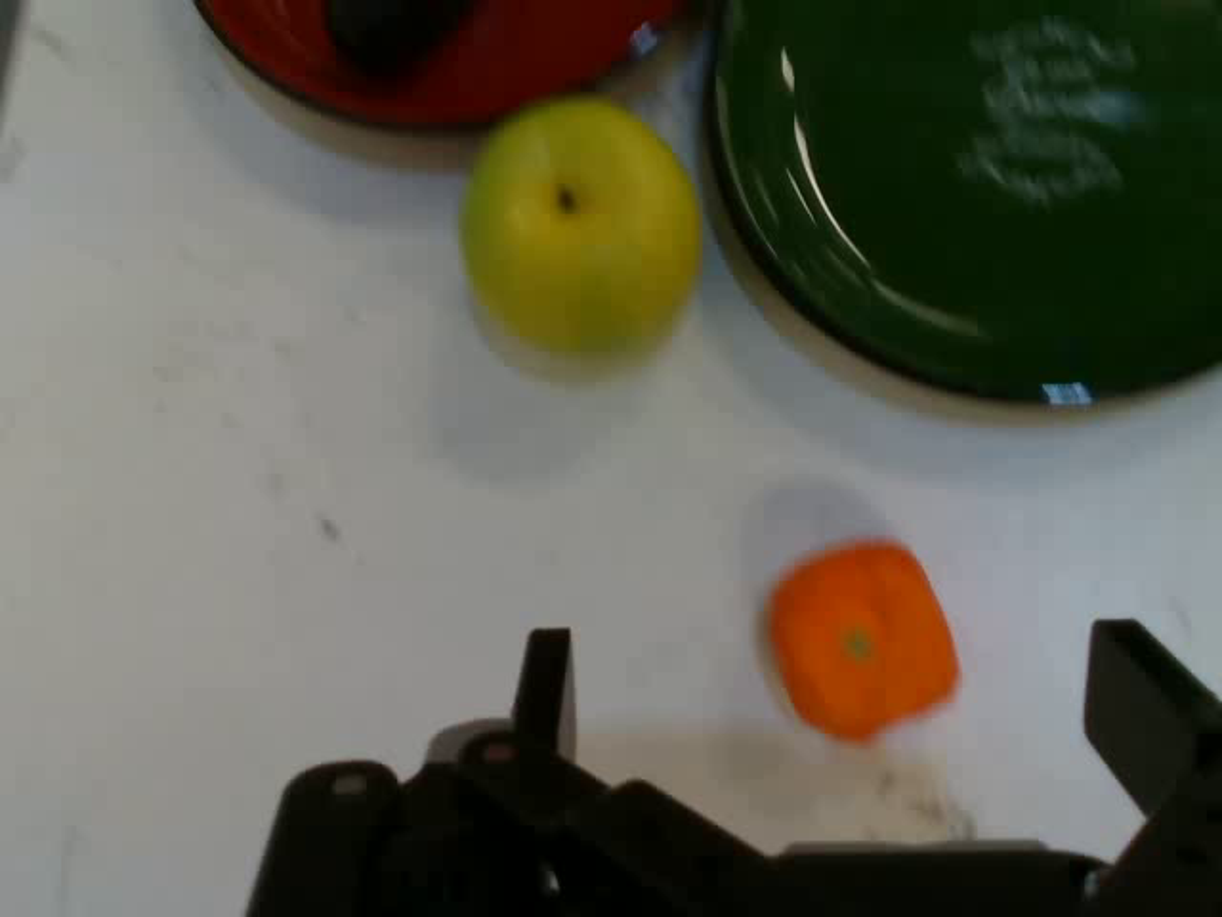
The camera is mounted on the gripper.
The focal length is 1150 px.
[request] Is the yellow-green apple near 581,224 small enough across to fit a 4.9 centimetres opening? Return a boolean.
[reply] False
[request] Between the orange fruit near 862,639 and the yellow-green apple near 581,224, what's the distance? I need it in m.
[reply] Approximately 0.160 metres.
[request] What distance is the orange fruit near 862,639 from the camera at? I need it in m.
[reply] 0.371 metres.
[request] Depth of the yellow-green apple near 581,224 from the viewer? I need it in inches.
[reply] Maybe 14.5 inches.
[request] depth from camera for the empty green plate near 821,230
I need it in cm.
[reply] Roughly 40.8 centimetres.
